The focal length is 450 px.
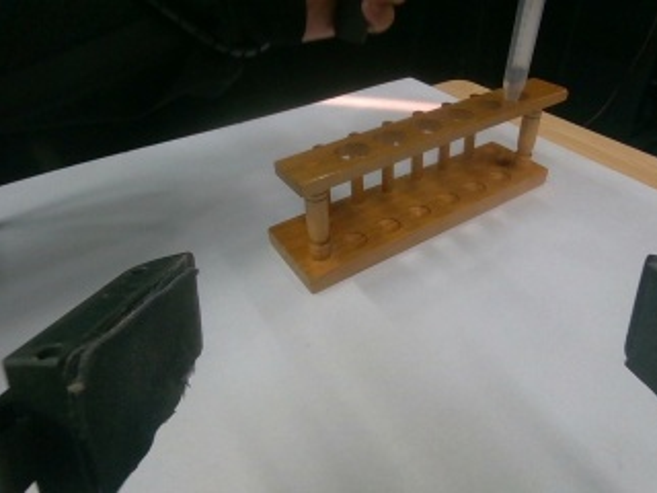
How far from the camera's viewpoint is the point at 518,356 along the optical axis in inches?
9.90

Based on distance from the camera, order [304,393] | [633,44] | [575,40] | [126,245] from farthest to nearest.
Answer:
[575,40], [633,44], [126,245], [304,393]

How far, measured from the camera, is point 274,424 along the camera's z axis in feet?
0.769

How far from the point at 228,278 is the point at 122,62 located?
0.149 m

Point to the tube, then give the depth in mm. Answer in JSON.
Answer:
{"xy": [522, 46], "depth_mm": 305}

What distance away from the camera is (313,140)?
0.483 metres

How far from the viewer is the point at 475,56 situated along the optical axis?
1486 mm

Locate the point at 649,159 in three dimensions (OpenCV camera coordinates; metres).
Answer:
(0.343, -0.093, 0.446)

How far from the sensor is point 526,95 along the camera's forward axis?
333 mm

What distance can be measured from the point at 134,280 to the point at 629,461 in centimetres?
23.5

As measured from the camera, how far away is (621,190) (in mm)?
370

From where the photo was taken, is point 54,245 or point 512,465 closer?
point 512,465

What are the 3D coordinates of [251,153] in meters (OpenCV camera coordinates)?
(-0.078, -0.097, 0.470)

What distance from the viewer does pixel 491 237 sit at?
0.336 metres

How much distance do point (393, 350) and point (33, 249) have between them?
296 mm

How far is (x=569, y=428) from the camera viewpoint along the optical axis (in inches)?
8.47

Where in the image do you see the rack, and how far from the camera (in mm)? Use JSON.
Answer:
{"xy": [415, 185], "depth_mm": 371}

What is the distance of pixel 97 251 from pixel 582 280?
0.360 meters

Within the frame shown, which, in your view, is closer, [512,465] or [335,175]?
[512,465]
